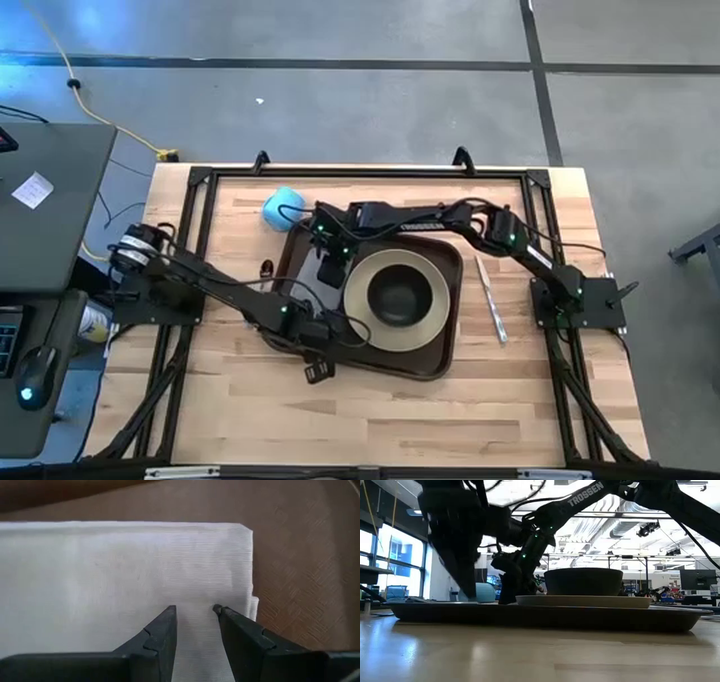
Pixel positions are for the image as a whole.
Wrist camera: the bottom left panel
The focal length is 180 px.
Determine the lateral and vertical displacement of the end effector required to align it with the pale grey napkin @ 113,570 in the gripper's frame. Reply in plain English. Just 0.06 m to the left and 0.02 m up.
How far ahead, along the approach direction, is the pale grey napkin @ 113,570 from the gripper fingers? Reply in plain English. The pale grey napkin @ 113,570: 0.03 m.
